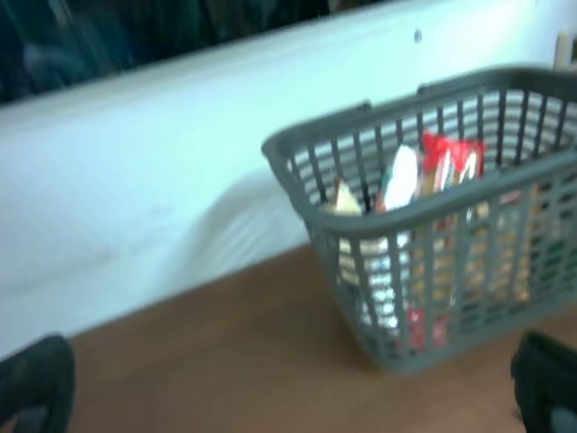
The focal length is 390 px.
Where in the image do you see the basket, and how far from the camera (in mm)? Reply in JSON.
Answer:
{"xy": [557, 241], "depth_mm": 407}

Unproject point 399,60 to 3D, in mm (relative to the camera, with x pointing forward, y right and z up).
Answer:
(698, 203, 284)

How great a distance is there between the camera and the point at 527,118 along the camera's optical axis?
579 mm

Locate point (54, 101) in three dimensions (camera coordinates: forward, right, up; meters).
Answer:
(0.593, -0.341, 0.168)

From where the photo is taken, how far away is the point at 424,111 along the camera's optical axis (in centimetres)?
58.5

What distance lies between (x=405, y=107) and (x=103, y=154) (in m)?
0.468

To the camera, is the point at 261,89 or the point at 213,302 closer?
the point at 261,89

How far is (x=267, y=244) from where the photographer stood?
780mm

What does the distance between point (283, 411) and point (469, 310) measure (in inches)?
10.40

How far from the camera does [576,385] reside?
0.226ft

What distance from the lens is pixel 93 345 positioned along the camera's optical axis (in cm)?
69.3

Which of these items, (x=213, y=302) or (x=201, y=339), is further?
(x=213, y=302)

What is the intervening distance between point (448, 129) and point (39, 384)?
636 millimetres

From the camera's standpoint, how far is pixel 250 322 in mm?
645

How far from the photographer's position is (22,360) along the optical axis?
3.18 inches

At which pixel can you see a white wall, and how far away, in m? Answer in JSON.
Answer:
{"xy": [112, 203], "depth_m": 0.657}

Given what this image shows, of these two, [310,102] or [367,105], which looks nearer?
[367,105]

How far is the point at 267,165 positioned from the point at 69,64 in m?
0.334

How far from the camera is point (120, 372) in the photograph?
2.049ft
